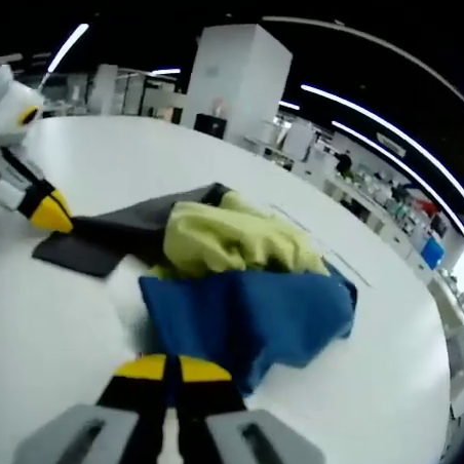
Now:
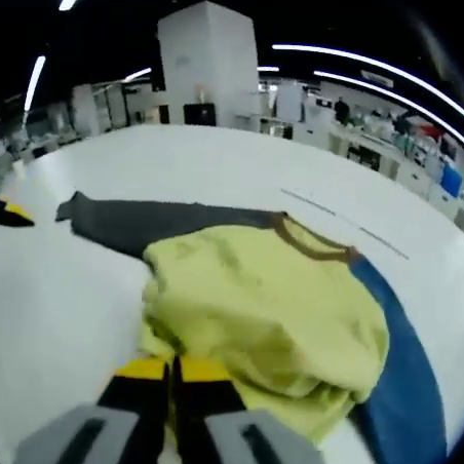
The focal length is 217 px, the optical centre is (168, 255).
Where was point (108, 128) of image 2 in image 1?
[119, 113]
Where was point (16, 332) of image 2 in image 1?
[0, 246]
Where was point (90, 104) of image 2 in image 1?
[110, 85]
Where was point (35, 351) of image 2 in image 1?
[15, 265]
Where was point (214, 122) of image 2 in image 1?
[221, 137]
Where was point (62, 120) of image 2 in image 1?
[77, 92]
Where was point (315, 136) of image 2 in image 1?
[312, 177]
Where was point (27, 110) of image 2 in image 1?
[50, 71]
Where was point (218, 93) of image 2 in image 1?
[234, 113]
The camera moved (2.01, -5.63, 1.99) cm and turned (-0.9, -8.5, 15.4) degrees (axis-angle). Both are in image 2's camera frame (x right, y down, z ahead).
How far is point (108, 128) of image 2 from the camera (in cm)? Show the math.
Same point in image 1: (119, 113)
Lens distortion: too large to triangulate
Depth by eye ≈ 494.4 cm
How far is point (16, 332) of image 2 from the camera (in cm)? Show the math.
Same point in image 1: (0, 246)
Lens distortion: too large to triangulate
Depth by eye ≈ 19.5 cm
